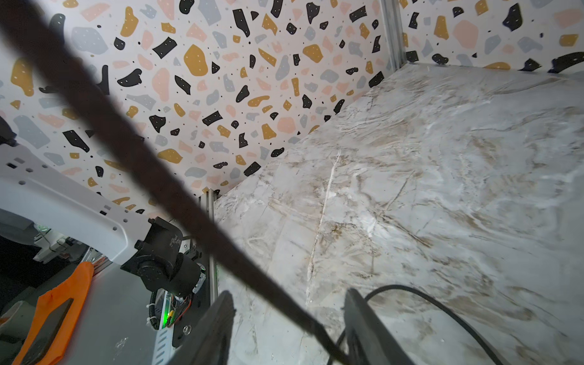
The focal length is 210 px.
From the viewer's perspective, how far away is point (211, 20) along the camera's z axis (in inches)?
20.29

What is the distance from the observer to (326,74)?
65.9cm

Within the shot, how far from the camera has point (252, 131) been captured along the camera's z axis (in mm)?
663

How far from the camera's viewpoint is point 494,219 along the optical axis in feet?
0.911

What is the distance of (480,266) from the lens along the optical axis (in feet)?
0.830

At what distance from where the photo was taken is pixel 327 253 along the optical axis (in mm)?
354

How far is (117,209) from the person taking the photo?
0.330m

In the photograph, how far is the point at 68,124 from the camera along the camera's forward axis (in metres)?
0.510

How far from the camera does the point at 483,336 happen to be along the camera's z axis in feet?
0.710

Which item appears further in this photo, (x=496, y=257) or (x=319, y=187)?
(x=319, y=187)

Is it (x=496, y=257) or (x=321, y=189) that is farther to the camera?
(x=321, y=189)

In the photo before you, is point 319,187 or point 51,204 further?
point 319,187

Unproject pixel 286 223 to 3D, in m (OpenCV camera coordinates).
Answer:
(-0.011, 0.078, 0.440)

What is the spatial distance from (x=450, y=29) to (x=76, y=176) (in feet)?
3.336

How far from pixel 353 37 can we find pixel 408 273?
62.5cm

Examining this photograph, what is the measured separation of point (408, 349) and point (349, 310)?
0.701 feet

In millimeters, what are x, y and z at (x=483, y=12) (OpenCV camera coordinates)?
(400, -333, 449)

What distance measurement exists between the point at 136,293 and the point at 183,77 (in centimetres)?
51.1

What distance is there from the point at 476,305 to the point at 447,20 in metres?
0.592

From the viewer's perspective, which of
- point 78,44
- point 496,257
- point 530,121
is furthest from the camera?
point 78,44

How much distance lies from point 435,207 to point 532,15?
393mm

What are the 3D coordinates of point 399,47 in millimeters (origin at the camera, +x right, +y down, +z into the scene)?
(334, -393, 665)

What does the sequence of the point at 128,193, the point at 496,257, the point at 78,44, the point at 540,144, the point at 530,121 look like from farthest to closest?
the point at 128,193 → the point at 78,44 → the point at 530,121 → the point at 540,144 → the point at 496,257
